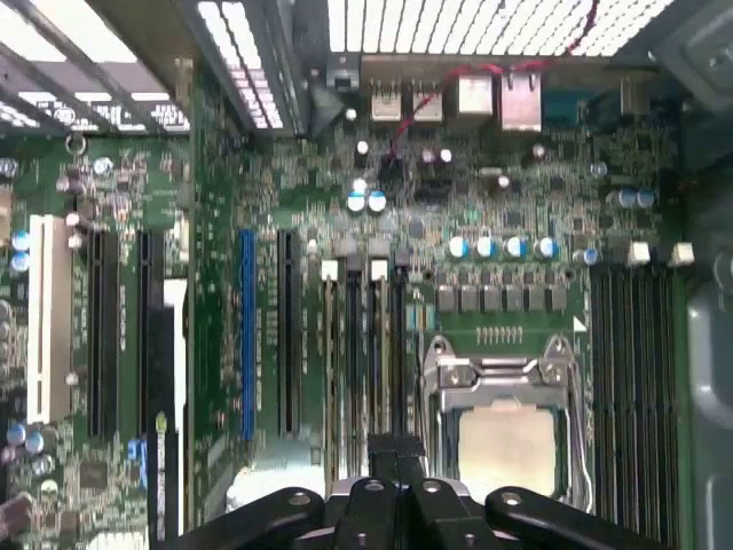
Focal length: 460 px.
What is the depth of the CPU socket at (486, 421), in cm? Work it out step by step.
Physical size ≈ 7.6 cm
Opposite edges: (420, 421), (584, 421)
Size in the image = 584 - 420 = 164 px
Distance from the camera = focal length · physical size / size in the image = 460 · 7.6 / 164 = 21.3 cm
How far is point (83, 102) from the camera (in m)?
0.172
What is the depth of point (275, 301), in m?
0.205
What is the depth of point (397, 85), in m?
0.192
